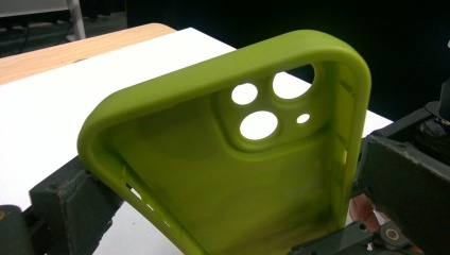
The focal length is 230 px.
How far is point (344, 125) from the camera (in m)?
0.073
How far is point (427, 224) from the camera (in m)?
0.062
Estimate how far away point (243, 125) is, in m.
0.317
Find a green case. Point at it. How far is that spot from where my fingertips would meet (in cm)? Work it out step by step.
Where the fingertips would meet: at (244, 142), depth: about 11.4 cm
Green case: at (239, 194), depth: about 9.3 cm
Forward = object depth - fingertip depth = 9.3 - 11.4 = -2.1 cm
Right of the fingertips: about -0.4 cm
Down from the fingertips: about 2.0 cm
Total distance = sqrt(forward^2 + right^2 + down^2) = sqrt((-2.1)^2 + (-0.4)^2 + 2.0^2) = 2.9 cm
